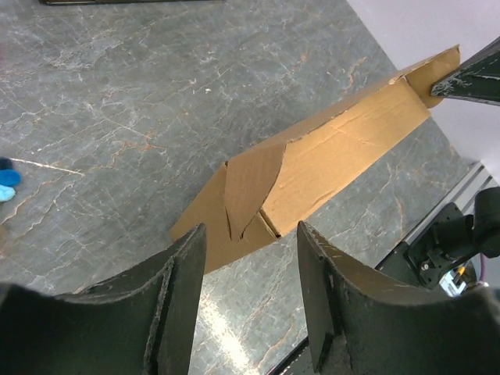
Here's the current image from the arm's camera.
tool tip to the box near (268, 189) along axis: 21mm
